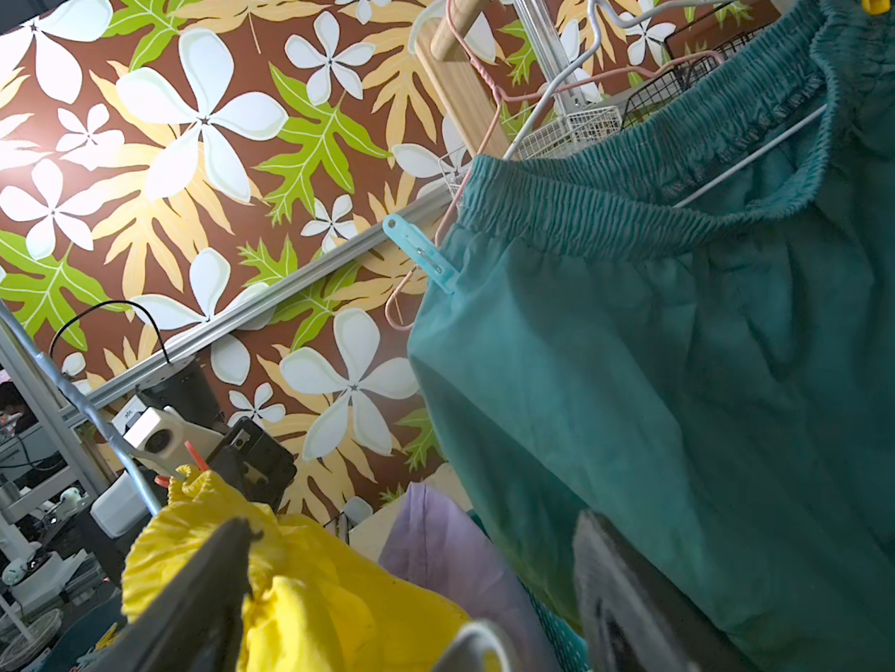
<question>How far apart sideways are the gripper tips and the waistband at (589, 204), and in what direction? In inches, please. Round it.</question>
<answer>Right by 4 inches</answer>
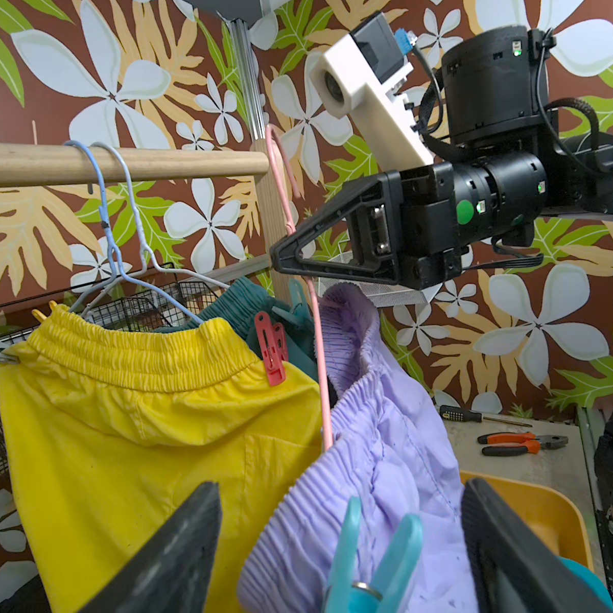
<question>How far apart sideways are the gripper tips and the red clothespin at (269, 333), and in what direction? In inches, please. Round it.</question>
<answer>Left by 2 inches</answer>
